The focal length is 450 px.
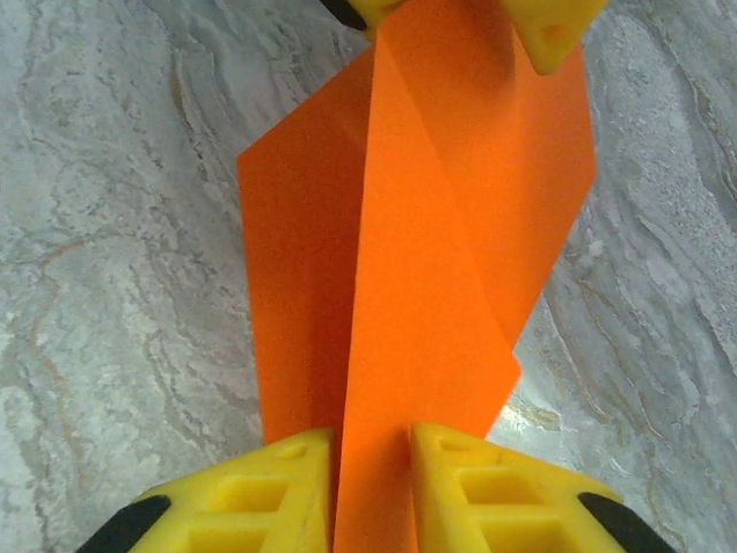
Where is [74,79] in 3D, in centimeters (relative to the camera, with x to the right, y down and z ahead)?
(-7.7, -5.1, 11.7)

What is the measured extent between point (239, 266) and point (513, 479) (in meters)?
0.08

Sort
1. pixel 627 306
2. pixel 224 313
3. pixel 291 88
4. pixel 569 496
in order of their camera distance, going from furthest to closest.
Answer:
1. pixel 627 306
2. pixel 291 88
3. pixel 224 313
4. pixel 569 496

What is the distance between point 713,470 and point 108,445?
0.19m

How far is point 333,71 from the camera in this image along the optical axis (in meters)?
0.15

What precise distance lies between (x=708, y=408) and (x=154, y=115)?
0.21 metres

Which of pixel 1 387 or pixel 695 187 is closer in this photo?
pixel 1 387

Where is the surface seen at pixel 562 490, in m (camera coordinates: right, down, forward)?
(0.028, 0.031, 0.064)

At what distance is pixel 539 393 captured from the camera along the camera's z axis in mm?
138

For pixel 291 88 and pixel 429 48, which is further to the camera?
pixel 291 88

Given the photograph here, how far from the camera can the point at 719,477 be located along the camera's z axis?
154 millimetres

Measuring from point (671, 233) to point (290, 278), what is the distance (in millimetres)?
166

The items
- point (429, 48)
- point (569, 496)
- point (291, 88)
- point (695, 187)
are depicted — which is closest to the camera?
point (569, 496)

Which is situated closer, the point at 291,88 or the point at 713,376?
the point at 291,88

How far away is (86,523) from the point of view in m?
0.09

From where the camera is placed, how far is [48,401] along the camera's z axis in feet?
0.30

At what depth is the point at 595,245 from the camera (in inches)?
6.66

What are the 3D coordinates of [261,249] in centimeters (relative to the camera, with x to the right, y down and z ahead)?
(-2.8, -0.7, 11.8)

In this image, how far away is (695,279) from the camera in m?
0.18

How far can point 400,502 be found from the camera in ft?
0.29

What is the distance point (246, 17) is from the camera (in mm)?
144

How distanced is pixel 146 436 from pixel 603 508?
8.8 centimetres

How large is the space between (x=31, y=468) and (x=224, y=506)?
0.05 meters
